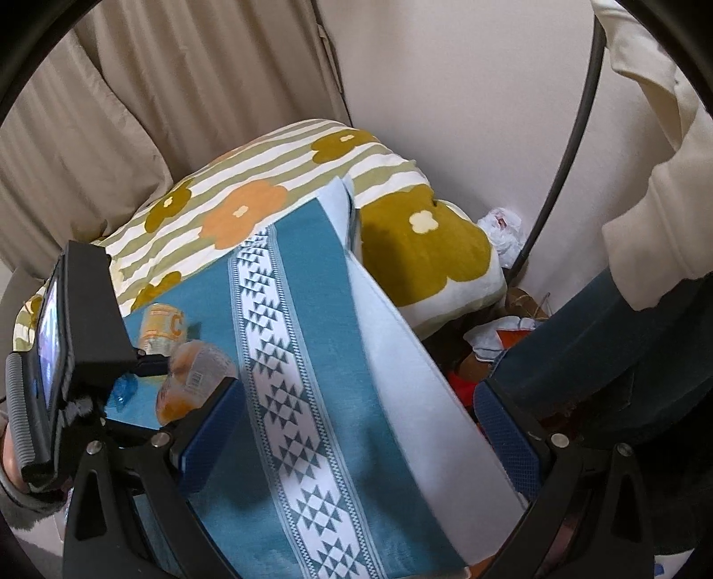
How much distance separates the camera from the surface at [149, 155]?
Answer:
Approx. 78.2 cm
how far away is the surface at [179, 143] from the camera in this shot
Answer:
Approx. 93.4 cm
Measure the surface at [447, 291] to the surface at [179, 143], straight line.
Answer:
Approx. 134.3 cm
